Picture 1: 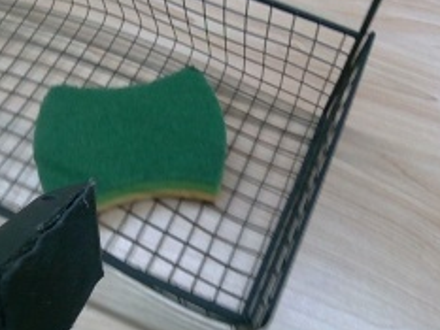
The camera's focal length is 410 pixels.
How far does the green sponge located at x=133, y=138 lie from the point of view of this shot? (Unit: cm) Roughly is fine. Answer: 22 cm
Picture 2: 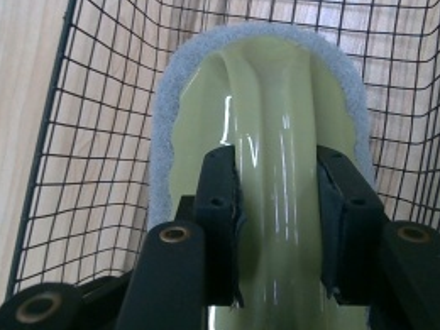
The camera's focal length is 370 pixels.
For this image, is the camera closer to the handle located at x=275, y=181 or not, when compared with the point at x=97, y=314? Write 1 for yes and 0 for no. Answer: 0
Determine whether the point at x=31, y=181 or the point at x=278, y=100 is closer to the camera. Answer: The point at x=278, y=100
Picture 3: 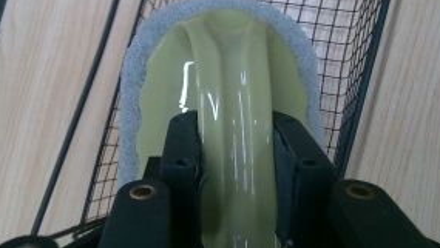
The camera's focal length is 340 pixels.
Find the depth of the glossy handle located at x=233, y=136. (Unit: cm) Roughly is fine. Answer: 9 cm
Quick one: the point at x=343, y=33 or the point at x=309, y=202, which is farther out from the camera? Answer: The point at x=343, y=33
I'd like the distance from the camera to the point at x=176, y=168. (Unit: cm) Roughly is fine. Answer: 8 cm
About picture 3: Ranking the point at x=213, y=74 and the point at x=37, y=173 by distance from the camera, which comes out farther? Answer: The point at x=37, y=173
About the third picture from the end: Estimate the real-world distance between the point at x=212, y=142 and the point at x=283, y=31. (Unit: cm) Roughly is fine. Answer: 12 cm
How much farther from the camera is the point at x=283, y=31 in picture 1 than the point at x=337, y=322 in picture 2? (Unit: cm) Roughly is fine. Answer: 20 cm
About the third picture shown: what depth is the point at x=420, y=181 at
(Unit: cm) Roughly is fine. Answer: 24 cm
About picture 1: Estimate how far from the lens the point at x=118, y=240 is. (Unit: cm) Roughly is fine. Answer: 22 cm
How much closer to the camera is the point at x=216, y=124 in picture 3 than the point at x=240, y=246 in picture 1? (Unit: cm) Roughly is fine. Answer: 13 cm
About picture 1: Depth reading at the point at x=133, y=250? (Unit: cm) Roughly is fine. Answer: 22 cm
